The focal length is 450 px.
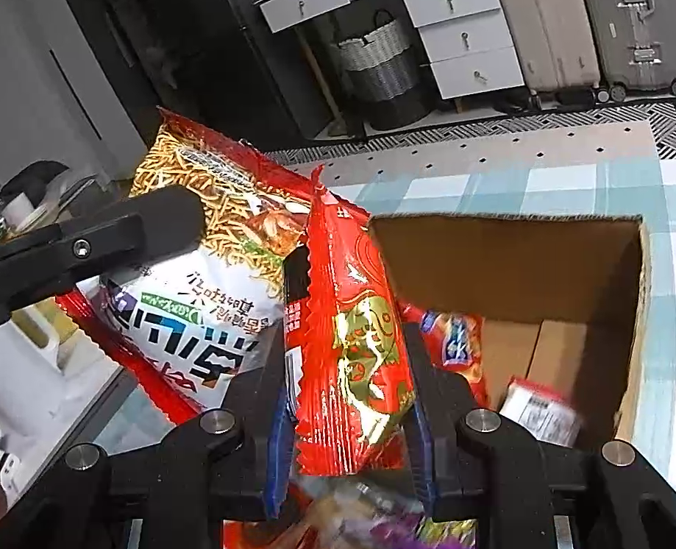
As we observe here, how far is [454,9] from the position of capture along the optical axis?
160.3 centimetres

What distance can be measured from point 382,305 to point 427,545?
0.163 m

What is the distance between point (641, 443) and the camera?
0.760ft

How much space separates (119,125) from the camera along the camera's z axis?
3014 millimetres

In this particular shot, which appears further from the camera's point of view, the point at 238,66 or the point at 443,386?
the point at 238,66

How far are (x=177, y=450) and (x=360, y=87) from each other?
2248mm

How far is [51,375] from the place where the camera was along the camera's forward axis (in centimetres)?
73.2

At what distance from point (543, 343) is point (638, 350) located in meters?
0.148

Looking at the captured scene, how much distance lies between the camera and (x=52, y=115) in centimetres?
288.7

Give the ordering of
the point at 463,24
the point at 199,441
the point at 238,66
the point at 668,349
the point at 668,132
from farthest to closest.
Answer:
the point at 238,66
the point at 463,24
the point at 668,132
the point at 668,349
the point at 199,441

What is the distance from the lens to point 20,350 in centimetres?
67.3

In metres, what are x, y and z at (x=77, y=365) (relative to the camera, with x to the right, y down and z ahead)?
(-0.529, 0.198, 0.797)

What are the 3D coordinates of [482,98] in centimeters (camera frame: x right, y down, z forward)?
(68.8, -81.7, 193.1)

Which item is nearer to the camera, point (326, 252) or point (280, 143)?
point (326, 252)

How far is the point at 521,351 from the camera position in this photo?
32.9 centimetres

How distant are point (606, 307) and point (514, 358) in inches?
3.20

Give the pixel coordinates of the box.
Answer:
[561, 284]

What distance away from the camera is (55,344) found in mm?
761
